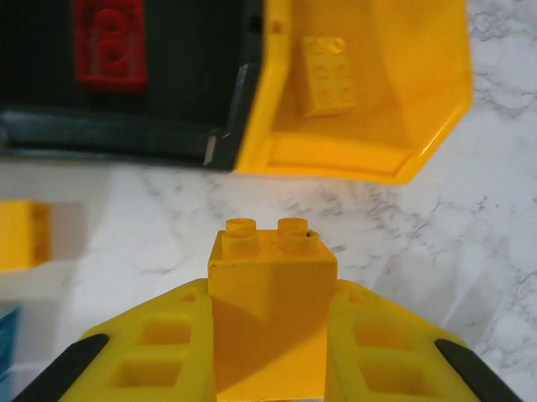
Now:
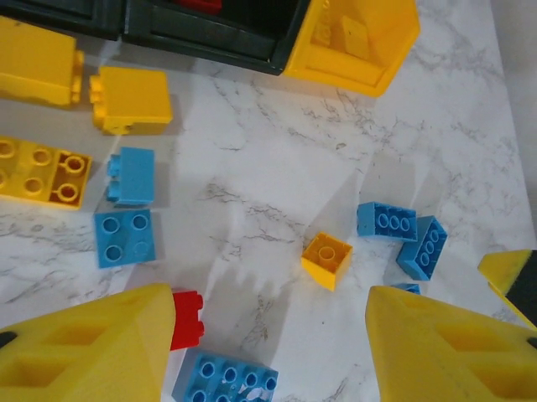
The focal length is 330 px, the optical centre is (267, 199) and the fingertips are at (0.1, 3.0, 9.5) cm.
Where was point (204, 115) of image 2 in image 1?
[122, 227]
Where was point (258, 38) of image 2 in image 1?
[183, 135]
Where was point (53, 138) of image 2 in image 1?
out of view
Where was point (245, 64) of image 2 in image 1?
[172, 165]
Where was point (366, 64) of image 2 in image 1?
[377, 148]
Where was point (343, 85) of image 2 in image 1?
[341, 176]
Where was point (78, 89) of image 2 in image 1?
out of view
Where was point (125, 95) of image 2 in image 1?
out of view
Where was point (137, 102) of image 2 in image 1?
out of view
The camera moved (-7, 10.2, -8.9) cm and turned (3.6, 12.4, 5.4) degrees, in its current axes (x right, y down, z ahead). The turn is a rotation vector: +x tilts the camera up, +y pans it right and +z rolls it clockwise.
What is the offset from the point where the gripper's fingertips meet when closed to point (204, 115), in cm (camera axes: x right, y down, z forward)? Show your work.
Same point in image 1: (122, 227)
Lens distortion: small
Without the rotation = (122, 227) rotated by (-3.6, -12.4, -5.4) degrees = (29, 272)
Disparity in x = 29 - 204 = -175 px
Pixels from centre = 29 - 267 = -238 px
Depth = (focal length × move right - pixels from centre × move ahead) / disparity = (330 × (-7) - (-238) × (-8.9)) / (-175) = (-2310 - 2118.2) / (-175) = -4428.2 / (-175) = 25.3 cm
Right of the camera = (x - centre x) × depth / focal length = (204 - 267) × 25.3 / 330 = -4.8 cm
Down from the camera = (y - centre y) × depth / focal length = (115 - 199) × 25.3 / 330 = -6.4 cm
From the fingertips = (right, down, depth) - fingertips = (-4.8, -6.4, 25.3) - (0.1, 3.0, 9.5) = (-4.9, -9.4, 15.8) cm
Between the fingers? no
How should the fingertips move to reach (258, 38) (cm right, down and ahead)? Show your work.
Same point in image 1: (183, 135)
Lens distortion: small
Without the rotation = (183, 135) rotated by (-3.6, -12.4, -5.4) degrees = (97, 164)
Disparity in x = 97 - 258 = -161 px
Pixels from centre = 97 - 267 = -170 px
Depth = (focal length × move right - pixels from centre × move ahead) / disparity = (330 × (-7) - (-170) × (-8.9)) / (-161) = (-2310 - 1513) / (-161) = -3823 / (-161) = 23.7 cm
Right of the camera = (x - centre x) × depth / focal length = (258 - 267) × 23.7 / 330 = -0.6 cm
Down from the camera = (y - centre y) × depth / focal length = (38 - 199) × 23.7 / 330 = -11.6 cm
From the fingertips = (right, down, depth) - fingertips = (-0.6, -11.6, 23.7) - (0.1, 3.0, 9.5) = (-0.7, -14.6, 14.2) cm
Between the fingers? no
